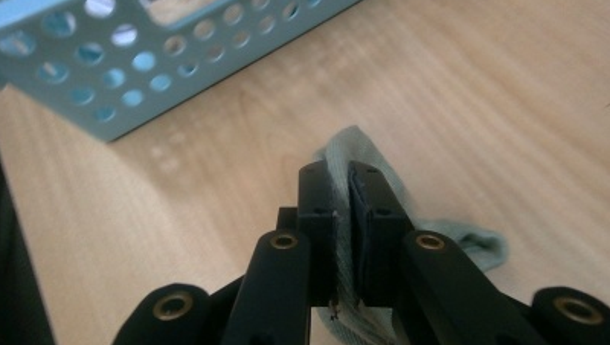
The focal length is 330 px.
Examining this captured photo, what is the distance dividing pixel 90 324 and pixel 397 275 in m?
0.136

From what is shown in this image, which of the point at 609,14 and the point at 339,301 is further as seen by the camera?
the point at 609,14

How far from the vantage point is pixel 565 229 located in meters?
0.141

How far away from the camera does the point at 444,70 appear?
0.177 m

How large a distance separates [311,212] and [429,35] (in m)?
0.153

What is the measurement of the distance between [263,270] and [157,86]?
130mm

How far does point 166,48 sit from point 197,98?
0.038m

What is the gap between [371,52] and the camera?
18.4cm

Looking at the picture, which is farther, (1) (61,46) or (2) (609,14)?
(2) (609,14)

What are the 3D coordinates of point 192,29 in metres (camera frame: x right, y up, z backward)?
(-0.049, 0.063, -0.146)

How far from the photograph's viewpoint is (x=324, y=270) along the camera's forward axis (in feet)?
0.262

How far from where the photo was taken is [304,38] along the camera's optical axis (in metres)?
0.191

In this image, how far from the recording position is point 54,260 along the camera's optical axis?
152 millimetres

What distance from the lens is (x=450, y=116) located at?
166mm

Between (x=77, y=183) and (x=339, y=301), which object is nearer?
(x=339, y=301)

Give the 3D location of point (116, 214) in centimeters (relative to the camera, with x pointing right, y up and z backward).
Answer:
(-9.0, -2.0, -15.8)

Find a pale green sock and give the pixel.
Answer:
[348, 150]

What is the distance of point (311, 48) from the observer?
0.189 m
